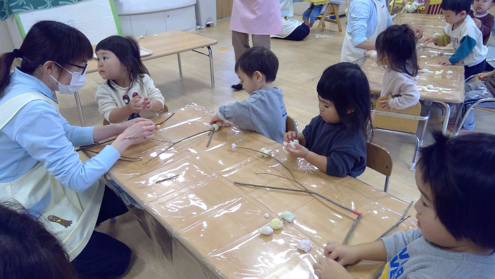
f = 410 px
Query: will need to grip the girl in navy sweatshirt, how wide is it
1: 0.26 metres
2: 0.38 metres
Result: 1
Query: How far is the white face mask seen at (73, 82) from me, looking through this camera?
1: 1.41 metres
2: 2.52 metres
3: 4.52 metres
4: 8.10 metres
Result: 1
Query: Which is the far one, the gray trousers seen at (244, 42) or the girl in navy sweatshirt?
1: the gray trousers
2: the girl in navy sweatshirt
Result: 1
